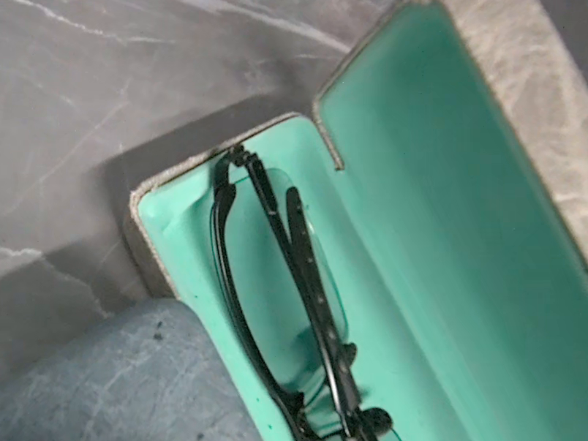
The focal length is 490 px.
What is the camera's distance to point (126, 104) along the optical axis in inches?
5.75

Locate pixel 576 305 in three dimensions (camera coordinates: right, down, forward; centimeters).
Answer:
(5.2, 1.6, 10.8)

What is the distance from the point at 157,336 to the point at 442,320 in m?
0.088

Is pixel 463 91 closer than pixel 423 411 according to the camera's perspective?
Yes

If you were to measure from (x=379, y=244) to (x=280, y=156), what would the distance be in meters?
0.039

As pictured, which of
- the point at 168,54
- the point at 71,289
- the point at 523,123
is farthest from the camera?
the point at 168,54

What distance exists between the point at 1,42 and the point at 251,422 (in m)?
0.120

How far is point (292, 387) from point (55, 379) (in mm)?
73

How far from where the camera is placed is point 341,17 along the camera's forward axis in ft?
0.650

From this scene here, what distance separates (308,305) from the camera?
12.9 centimetres

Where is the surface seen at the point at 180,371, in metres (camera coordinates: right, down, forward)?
(-0.024, 0.030, 0.099)

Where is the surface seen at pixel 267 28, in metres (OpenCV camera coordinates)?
(-0.011, -0.062, 0.179)

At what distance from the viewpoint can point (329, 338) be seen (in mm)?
129

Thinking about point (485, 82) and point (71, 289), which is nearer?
point (485, 82)

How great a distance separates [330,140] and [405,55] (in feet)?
0.143

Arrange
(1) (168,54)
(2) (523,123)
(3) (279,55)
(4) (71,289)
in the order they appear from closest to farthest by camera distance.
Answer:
(2) (523,123) → (4) (71,289) → (1) (168,54) → (3) (279,55)

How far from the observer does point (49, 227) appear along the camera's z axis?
126 millimetres

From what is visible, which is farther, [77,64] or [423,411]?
[423,411]

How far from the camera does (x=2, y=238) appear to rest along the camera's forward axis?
119 millimetres

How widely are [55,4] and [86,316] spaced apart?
8.9 cm

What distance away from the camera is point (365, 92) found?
0.133m

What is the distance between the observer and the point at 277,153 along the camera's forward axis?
15.1 centimetres

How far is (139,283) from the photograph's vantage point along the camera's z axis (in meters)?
0.135
